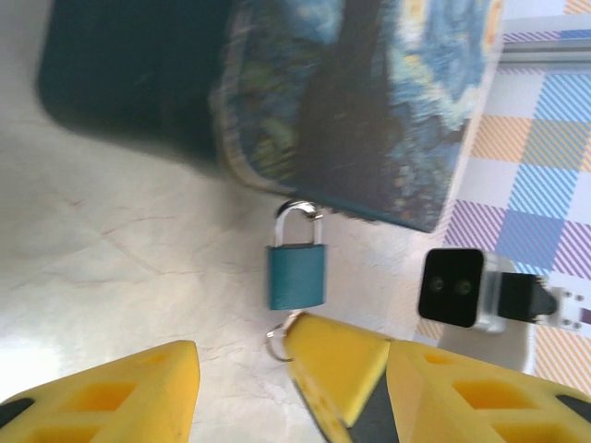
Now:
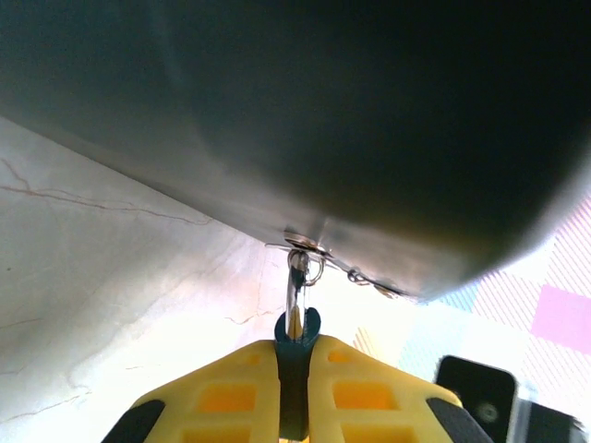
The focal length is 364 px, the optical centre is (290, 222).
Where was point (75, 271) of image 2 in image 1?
[193, 192]
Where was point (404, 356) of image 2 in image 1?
hidden
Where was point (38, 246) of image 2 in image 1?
[176, 176]
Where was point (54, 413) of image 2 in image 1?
[189, 277]
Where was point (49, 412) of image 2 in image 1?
[186, 275]
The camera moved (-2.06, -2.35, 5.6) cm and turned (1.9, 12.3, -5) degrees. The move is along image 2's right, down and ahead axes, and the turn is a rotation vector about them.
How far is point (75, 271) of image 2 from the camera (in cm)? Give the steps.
In image 1: (193, 192)
Lens distortion: small
Without the rotation = (193, 192) rotated by (-1.9, -12.3, 5) degrees = (106, 189)
Shift in y = 189 − 271 = -82 px
Pixels from centre = 189 − 222 = -33 px
Depth = (focal length × move down − pixels from centre × move ahead) / shift = (364 × (-2.35) − (-33) × 5.6) / (-82) = (-855.4 − (-184.8)) / (-82) = -670.6 / (-82) = 8.2 cm
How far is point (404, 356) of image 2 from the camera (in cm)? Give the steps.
In image 1: hidden, so can't triangulate
Depth by eye ≈ 61.8 cm
